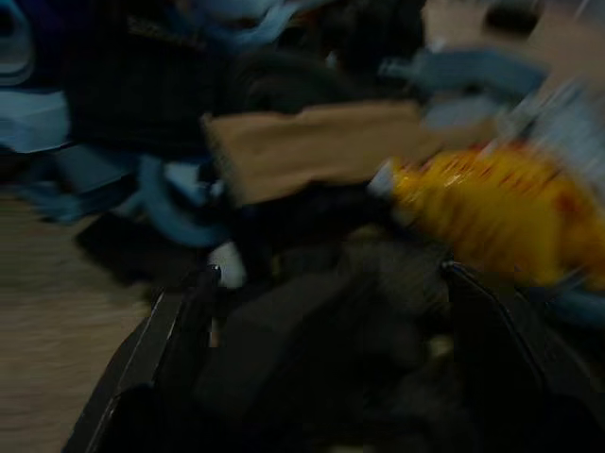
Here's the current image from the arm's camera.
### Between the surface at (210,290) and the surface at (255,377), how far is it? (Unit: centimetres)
Estimated: 2.7 cm.

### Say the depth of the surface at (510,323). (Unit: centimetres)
Close to 7.4 cm.

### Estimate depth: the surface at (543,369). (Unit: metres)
It's 0.066 m away.

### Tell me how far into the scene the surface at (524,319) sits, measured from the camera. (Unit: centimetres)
I'd say 7.5 cm.

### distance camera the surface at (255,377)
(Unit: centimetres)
It's about 8.3 cm away.

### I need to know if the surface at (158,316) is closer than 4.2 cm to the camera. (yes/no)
no

